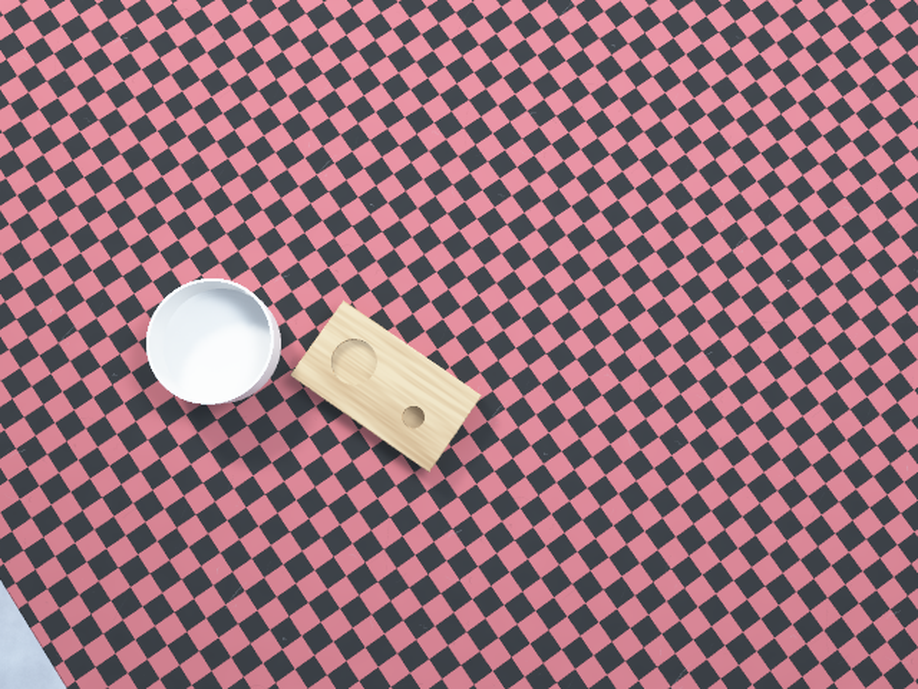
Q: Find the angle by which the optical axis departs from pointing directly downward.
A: ~7°
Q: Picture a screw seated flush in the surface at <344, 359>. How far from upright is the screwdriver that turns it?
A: ~0°
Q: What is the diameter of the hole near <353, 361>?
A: ~2.7 cm
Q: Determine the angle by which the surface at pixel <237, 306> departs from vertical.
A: ~90°
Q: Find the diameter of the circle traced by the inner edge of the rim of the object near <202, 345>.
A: ~6.9 cm
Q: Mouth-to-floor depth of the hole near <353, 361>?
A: ~0.3 cm
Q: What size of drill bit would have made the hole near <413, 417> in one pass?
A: ~1.3 cm
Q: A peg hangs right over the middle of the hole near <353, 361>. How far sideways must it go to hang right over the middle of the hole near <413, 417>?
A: ~4.8 cm
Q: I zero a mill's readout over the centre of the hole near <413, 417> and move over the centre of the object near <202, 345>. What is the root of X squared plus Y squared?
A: ~12.4 cm
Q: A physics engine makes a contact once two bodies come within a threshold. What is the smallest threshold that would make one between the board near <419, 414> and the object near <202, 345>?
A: ~1.1 cm
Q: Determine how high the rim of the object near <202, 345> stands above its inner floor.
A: ~1.9 cm
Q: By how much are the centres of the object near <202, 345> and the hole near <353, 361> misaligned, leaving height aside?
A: ~8.1 cm
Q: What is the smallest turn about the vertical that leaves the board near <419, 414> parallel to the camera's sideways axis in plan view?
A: ~35°
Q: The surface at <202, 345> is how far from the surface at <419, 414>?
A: ~13.6 cm
